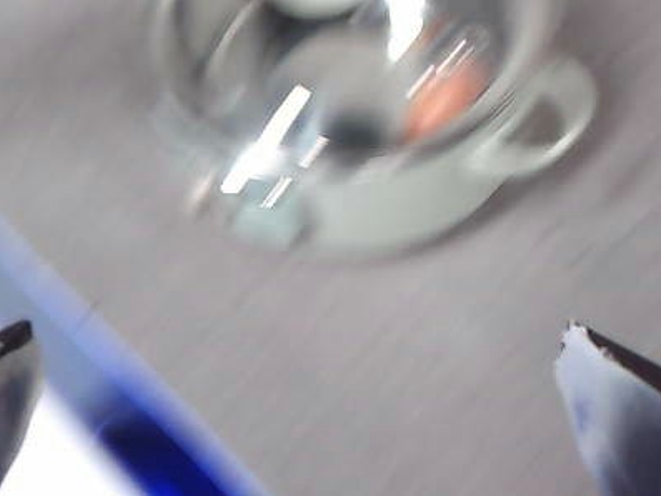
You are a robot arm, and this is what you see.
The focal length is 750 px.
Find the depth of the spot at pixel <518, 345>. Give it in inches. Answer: About 19 in
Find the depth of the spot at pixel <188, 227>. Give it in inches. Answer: About 21 in
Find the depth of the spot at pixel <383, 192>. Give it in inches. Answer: About 16 in
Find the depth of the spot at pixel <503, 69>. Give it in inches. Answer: About 16 in
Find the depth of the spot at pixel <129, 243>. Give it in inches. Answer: About 21 in
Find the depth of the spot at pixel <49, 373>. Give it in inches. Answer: About 20 in
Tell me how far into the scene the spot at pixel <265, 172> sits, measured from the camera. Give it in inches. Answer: About 16 in
